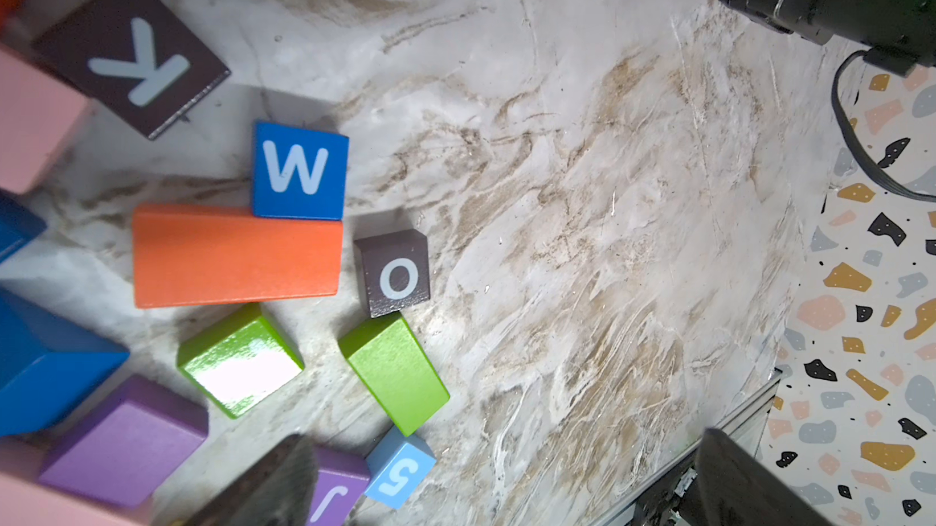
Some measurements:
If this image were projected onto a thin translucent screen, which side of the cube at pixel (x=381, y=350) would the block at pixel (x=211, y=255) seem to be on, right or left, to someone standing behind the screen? Right
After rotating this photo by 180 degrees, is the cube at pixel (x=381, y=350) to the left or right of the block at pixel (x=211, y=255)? Left
